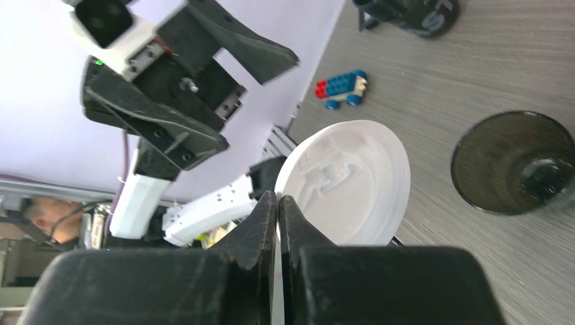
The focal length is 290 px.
**Question:** From this vantage point, how far off is the spot at (291, 17)? [centimeters] A rough figure will do. Tell me briefly.
**Answer:** Roughly 69 cm.

**Question:** Work out how far the spot at (361, 97) is from the camera's viewpoint. [centimeters] A rough figure will do. Answer in a sentence.
**Answer:** The depth is 53 cm.

**Question:** So how far away from us is the spot at (413, 120) in this picture? [centimeters] A rough figure will do. Tell me briefly.
**Answer:** Looks like 44 cm.

**Question:** Depth of the spot at (398, 79) minus depth of the spot at (465, 150)? [centimeters] A rough figure will do. Answer in a sentence.
**Answer:** The spot at (398, 79) is 20 cm farther back.

**Question:** Estimate the distance from the camera to the spot at (140, 209). [centimeters] A rough figure will do. Tell me briefly.
**Answer:** Estimated at 45 cm.

